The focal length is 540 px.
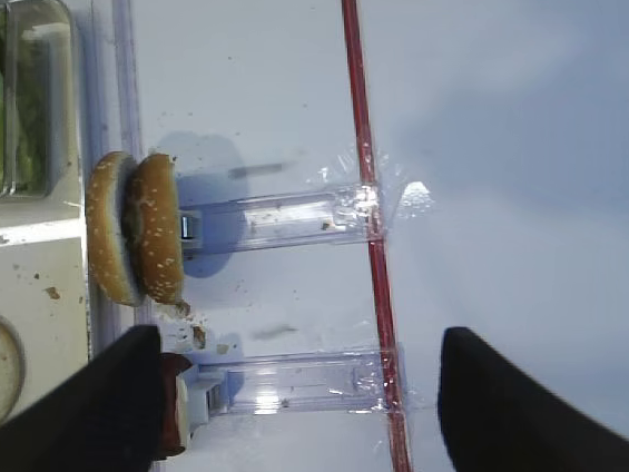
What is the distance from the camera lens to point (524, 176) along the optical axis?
1.139ft

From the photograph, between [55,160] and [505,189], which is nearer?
[505,189]

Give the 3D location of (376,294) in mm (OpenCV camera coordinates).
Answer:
(41, 38, 357)

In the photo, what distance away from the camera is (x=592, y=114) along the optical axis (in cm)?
34.3

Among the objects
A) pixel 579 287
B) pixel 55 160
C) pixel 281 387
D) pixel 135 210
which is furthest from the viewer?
pixel 55 160

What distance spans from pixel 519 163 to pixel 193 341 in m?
0.245

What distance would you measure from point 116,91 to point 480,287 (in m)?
0.288

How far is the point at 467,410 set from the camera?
9.0cm

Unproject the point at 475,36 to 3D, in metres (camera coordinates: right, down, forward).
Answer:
(0.106, -0.131, 0.357)

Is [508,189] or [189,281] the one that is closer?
[508,189]

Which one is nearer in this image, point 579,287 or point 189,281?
point 579,287

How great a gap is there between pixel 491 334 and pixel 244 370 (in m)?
0.162

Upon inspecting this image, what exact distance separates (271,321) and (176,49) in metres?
0.205

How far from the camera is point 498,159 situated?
0.350 m

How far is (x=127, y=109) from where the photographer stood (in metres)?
0.390

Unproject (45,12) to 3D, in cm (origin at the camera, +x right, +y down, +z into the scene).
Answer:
(-19.8, -16.4, 39.3)

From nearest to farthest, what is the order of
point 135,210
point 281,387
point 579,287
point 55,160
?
point 135,210 → point 579,287 → point 281,387 → point 55,160

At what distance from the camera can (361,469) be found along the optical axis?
0.353 meters

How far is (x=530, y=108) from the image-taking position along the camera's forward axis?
13.73 inches

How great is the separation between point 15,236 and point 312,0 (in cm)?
27.3

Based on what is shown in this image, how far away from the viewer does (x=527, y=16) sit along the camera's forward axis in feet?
1.156

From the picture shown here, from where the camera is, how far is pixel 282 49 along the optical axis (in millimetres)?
376

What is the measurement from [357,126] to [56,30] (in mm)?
239
